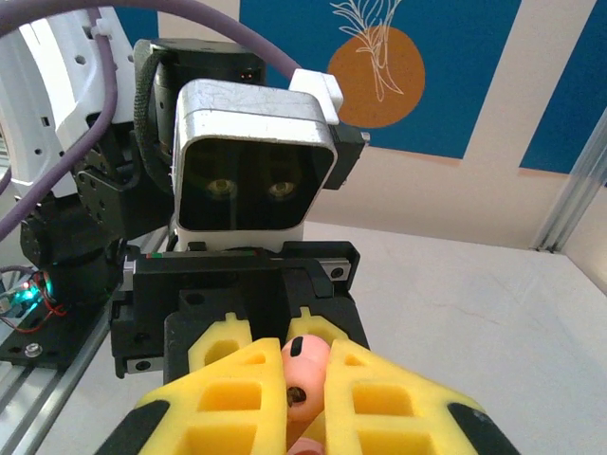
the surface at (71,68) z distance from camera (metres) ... 0.228
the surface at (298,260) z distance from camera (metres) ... 0.148
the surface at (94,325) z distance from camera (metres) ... 0.403
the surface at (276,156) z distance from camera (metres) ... 0.098
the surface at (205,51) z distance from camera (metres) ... 0.160
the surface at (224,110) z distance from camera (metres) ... 0.092
